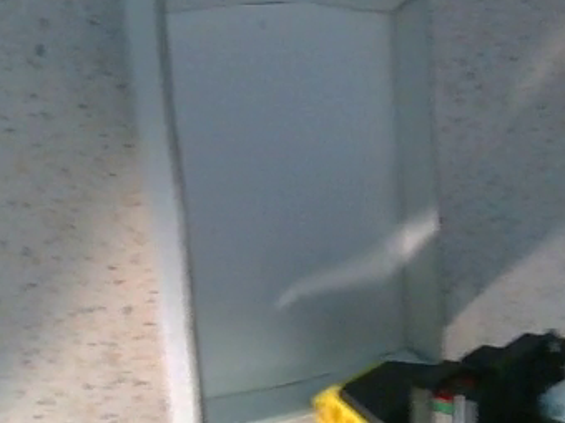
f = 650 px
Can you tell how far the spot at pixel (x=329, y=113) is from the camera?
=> roughly 33.5cm
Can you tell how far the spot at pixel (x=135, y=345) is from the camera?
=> roughly 31.0cm
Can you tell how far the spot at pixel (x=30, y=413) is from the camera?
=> roughly 29.5cm
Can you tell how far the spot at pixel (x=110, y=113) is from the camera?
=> roughly 29.7cm
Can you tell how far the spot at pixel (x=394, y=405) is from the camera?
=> roughly 26.6cm
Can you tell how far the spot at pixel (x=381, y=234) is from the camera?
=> roughly 35.1cm
